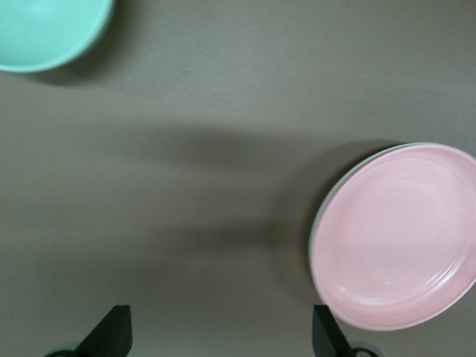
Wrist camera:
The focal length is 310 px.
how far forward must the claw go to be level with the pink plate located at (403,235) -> That'd be 155 mm.
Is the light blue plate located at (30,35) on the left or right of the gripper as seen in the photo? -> Left!
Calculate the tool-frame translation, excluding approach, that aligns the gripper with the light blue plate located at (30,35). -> It's 151 mm to the left and 177 mm up.
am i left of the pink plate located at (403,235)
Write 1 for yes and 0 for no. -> 1
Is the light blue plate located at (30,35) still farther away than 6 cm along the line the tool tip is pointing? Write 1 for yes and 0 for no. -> 1
